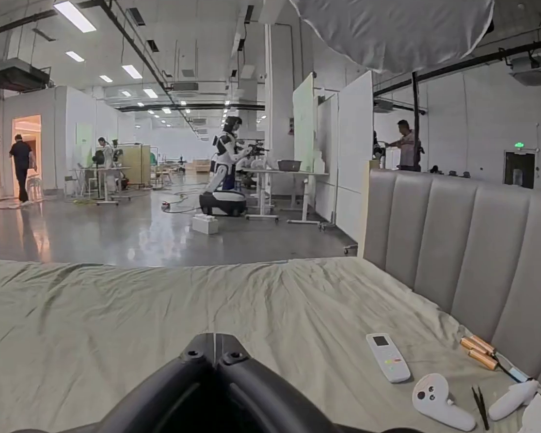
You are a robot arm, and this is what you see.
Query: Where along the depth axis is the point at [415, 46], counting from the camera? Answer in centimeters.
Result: roughly 88 cm
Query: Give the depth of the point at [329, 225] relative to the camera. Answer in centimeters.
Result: roughly 369 cm
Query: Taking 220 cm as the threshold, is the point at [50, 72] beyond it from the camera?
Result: yes
